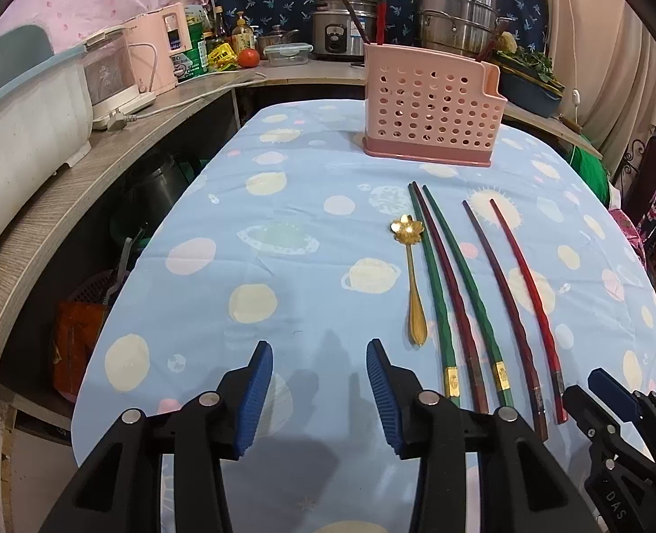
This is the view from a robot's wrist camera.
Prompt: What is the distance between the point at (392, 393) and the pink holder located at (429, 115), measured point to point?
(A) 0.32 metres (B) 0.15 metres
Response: (A) 0.32 metres

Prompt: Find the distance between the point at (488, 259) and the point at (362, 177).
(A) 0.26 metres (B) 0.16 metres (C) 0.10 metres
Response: (B) 0.16 metres

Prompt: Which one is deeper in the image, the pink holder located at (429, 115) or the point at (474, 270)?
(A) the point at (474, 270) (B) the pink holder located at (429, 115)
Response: (B) the pink holder located at (429, 115)

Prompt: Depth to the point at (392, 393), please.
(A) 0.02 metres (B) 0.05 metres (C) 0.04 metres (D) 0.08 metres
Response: (D) 0.08 metres

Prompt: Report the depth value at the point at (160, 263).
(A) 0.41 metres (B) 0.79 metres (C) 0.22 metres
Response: (C) 0.22 metres

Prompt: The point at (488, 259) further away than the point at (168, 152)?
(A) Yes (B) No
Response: (B) No

